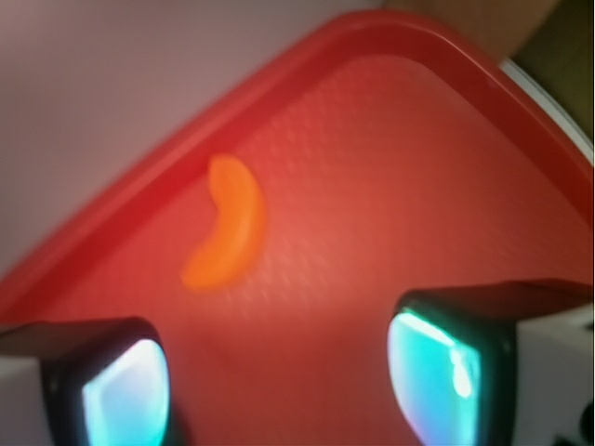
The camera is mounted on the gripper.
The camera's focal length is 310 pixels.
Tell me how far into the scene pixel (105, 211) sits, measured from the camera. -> 12.7 centimetres
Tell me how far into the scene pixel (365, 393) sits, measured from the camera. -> 12.5 centimetres
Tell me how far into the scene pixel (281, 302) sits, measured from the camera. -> 13.2 centimetres
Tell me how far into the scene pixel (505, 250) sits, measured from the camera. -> 14.0 centimetres
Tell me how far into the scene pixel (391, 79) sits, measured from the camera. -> 15.6 centimetres
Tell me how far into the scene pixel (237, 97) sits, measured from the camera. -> 14.0 centimetres
